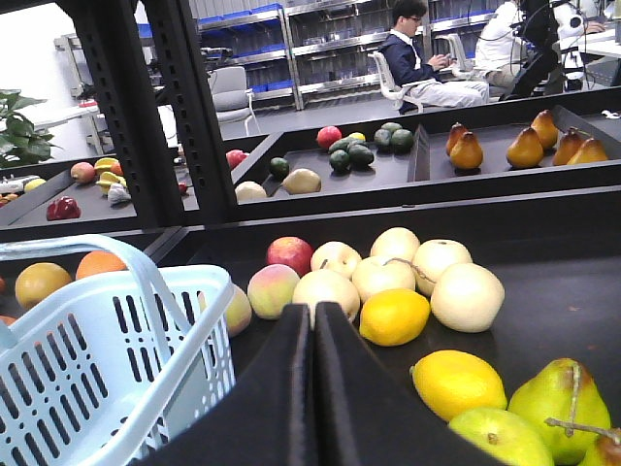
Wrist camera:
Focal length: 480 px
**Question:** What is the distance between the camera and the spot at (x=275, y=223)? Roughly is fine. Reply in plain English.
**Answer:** I'd say 84 cm.

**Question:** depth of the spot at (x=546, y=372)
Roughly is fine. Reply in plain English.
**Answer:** Estimated at 39 cm.

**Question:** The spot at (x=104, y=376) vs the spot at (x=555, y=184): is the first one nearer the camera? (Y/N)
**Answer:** Y

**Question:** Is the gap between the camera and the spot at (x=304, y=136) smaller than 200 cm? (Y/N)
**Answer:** Y

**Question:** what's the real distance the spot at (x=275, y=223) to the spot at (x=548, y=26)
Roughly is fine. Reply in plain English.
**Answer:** Somewhere around 189 cm.

